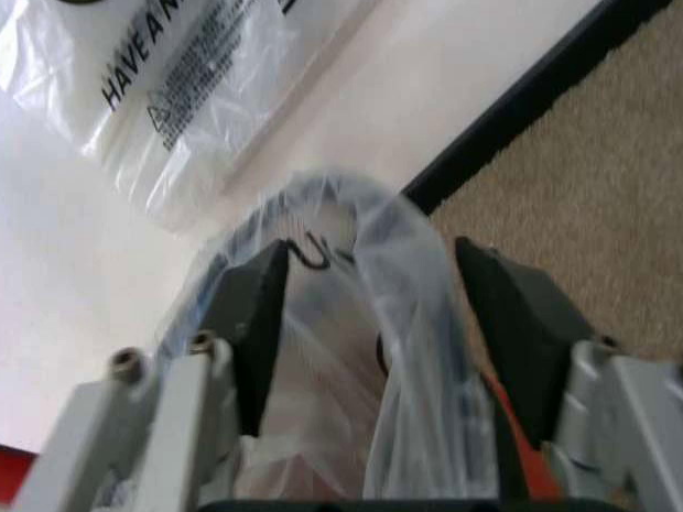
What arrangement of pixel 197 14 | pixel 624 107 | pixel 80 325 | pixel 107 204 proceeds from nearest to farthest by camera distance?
1. pixel 197 14
2. pixel 624 107
3. pixel 107 204
4. pixel 80 325

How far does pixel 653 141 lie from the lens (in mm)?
336

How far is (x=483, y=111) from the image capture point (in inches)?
16.39

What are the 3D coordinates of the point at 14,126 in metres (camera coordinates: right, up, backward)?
(-0.335, 0.100, -0.358)

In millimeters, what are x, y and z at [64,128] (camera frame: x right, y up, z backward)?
(-263, 91, -332)

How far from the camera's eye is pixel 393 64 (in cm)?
37.3

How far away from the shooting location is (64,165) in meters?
0.39

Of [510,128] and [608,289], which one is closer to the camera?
[608,289]

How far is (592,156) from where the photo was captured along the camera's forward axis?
37.0 centimetres

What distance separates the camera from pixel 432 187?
1.503 feet

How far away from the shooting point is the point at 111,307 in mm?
516

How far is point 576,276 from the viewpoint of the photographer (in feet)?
1.14

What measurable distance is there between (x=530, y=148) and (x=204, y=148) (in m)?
0.36

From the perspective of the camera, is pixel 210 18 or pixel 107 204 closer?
pixel 210 18

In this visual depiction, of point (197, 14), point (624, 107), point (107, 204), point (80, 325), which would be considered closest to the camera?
point (197, 14)

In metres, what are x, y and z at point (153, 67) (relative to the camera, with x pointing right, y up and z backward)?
(-0.169, 0.127, -0.318)

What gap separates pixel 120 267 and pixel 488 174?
490 millimetres

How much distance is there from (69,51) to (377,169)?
314 mm

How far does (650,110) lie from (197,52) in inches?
16.95

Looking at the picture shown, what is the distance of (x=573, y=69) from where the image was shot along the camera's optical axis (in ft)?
1.29

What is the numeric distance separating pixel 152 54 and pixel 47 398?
57.4 cm

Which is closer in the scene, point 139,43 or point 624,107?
point 139,43

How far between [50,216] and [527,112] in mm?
573
